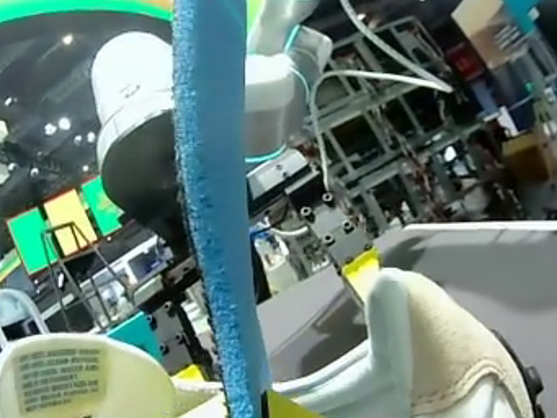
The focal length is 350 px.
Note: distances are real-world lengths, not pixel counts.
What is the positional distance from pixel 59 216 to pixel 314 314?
22.750 feet

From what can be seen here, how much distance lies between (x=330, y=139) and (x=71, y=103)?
5080 mm

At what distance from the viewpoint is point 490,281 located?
11.91 inches

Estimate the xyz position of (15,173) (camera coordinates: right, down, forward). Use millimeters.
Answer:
(-5244, -958, 5506)

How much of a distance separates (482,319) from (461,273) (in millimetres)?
129

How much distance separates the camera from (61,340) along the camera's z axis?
0.10 metres

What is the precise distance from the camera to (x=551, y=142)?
2.61 metres

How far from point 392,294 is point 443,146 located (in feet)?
8.55

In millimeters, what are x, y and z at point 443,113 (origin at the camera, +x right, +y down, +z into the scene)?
(1232, -762, 2345)

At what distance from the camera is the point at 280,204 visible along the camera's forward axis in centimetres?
19.9

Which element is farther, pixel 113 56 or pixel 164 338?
pixel 113 56

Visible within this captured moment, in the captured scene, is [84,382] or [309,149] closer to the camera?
[84,382]

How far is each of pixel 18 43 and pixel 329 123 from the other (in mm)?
4393

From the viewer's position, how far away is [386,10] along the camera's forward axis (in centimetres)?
519.6

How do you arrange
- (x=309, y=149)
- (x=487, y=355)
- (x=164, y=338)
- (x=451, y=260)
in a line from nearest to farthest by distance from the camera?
(x=487, y=355)
(x=164, y=338)
(x=451, y=260)
(x=309, y=149)

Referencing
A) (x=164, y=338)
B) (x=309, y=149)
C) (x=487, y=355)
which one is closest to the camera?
(x=487, y=355)

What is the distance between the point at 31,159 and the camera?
18.295ft

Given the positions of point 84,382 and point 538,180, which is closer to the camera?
point 84,382

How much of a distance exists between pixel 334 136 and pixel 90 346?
7.982 ft

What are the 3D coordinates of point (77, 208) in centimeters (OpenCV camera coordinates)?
(-401.0, -15.3, 613.8)

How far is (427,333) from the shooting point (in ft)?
0.29

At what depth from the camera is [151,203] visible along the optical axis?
184mm

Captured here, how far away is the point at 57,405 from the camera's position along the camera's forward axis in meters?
0.09
